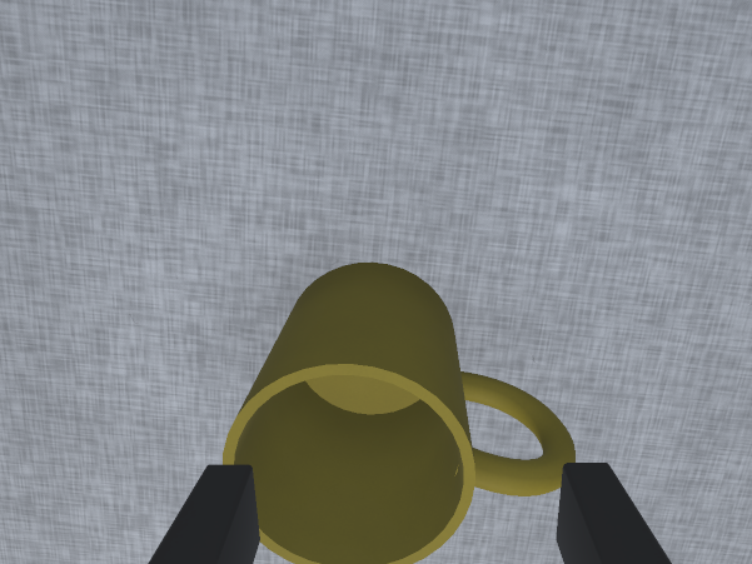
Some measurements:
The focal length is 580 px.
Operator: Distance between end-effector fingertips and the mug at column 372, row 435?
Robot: 10.2 centimeters, roughly.
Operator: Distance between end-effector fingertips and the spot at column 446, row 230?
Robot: 11.3 centimeters, roughly.
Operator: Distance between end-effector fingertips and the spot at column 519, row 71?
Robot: 14.1 centimeters, roughly.
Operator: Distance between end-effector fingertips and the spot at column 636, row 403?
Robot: 14.7 centimeters, roughly.
